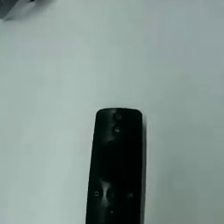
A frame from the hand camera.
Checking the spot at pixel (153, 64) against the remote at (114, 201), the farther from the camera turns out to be the spot at pixel (153, 64).
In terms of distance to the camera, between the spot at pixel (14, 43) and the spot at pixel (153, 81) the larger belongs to the spot at pixel (14, 43).
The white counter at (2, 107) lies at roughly 179 mm from the camera.
